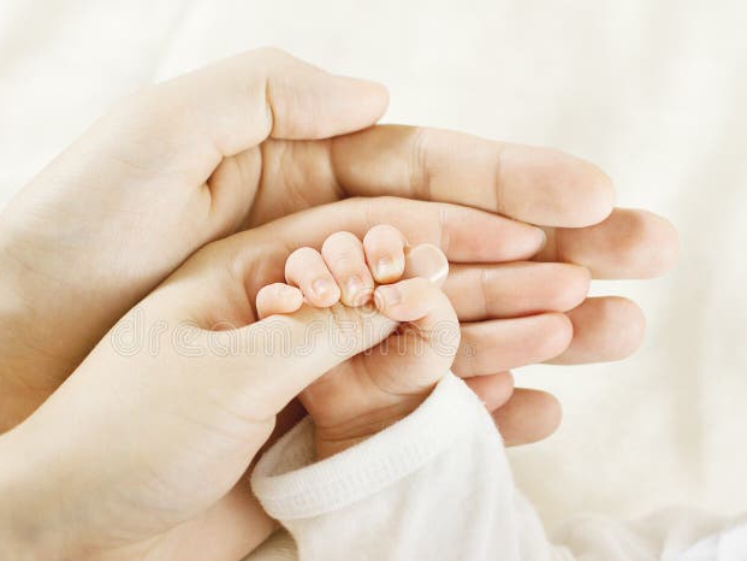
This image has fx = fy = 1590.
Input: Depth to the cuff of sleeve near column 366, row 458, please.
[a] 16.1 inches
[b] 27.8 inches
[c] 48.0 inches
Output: a
